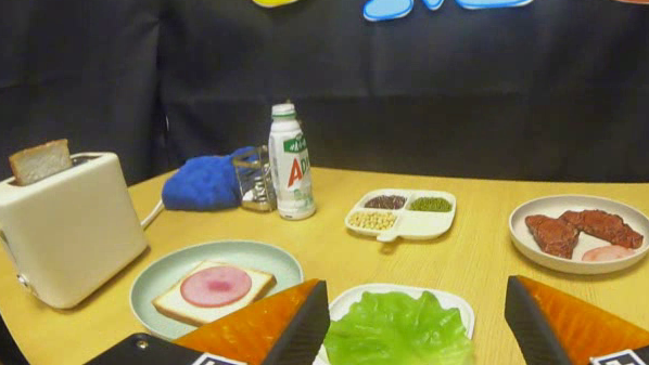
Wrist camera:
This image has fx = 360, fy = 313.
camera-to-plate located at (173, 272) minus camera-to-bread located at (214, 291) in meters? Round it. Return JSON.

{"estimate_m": 0.06}

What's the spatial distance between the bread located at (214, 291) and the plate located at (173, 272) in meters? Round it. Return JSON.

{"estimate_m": 0.09}

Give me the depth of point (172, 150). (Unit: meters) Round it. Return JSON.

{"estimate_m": 1.23}

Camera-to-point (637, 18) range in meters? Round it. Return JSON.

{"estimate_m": 0.37}

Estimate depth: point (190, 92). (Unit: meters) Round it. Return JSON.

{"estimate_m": 1.06}

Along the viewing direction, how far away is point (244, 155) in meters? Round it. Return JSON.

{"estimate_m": 0.66}

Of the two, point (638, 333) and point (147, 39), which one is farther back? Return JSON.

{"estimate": "point (147, 39)"}

